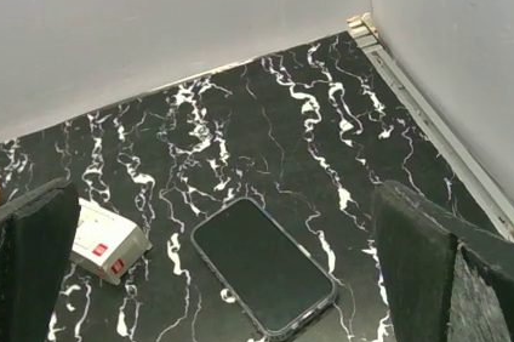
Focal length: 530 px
how far in front of the tool tip is the dark phone at [281, 288], along the approach
(in centimeters) -> about 10.4 cm
how far in front of the tool tip is the phone case at [279, 336], along the approach
(in centimeters) -> about 6.1 cm
Is it a move to the right to line the TCP up with the dark phone at [281, 288]? Return a boolean. -> true
Could you tell me how far to the left or right the phone case at [279, 336] is from the fingers? (in centimeters) -> 3.3 cm to the right
